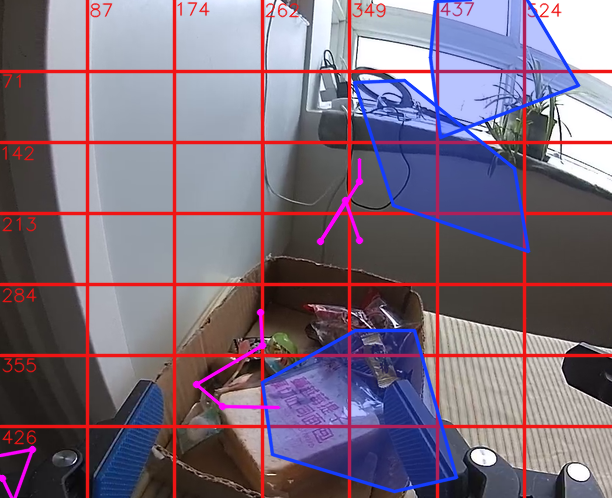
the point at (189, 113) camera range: 294 millimetres
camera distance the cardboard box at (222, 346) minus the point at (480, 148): -385 millimetres
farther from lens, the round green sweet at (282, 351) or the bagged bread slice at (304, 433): the round green sweet
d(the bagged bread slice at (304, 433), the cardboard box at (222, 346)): 126 millimetres
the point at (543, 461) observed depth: 236 millimetres
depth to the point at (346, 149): 752 millimetres
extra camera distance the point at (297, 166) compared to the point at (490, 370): 443 millimetres
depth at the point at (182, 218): 319 millimetres
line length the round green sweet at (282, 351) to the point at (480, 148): 633 millimetres
